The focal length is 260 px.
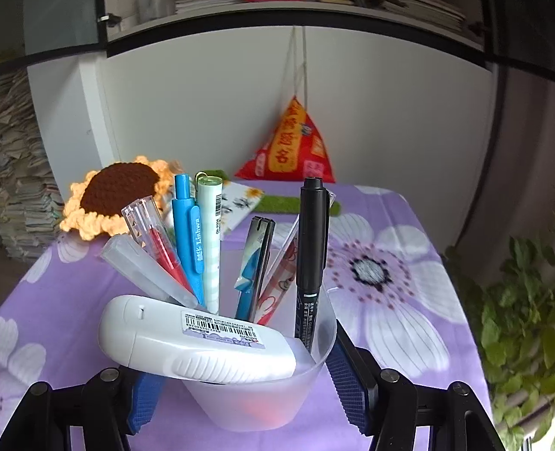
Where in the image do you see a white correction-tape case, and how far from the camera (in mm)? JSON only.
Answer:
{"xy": [192, 342], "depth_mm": 70}

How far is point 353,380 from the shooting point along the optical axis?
0.074 meters

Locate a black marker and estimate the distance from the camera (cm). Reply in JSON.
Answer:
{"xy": [312, 257], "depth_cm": 10.6}

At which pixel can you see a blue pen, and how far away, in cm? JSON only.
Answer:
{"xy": [190, 235], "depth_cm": 10.5}

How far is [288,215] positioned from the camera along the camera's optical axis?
365 mm

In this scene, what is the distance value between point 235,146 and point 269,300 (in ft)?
1.848

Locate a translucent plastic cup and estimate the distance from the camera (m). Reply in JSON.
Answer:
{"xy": [252, 402], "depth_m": 0.099}

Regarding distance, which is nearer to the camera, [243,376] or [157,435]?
[243,376]

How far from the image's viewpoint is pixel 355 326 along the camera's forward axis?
0.219 meters

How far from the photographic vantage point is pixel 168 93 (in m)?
0.546

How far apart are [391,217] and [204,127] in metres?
0.470

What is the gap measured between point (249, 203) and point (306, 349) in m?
0.258

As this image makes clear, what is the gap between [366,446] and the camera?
12.9 cm

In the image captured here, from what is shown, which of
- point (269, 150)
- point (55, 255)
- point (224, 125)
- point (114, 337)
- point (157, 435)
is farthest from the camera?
point (224, 125)

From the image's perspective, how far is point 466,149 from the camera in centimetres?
57.2

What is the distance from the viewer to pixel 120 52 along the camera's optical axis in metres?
0.484

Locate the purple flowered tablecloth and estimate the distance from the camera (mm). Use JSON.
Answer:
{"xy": [409, 325], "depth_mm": 217}

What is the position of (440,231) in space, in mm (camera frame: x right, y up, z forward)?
(518, -6, 723)

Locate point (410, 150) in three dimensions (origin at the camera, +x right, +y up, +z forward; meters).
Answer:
(0.342, 0.198, 0.598)

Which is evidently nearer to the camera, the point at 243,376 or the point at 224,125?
the point at 243,376

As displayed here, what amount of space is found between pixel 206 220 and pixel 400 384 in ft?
0.311

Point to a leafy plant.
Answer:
[530,325]

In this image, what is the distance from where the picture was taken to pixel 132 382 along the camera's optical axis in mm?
62
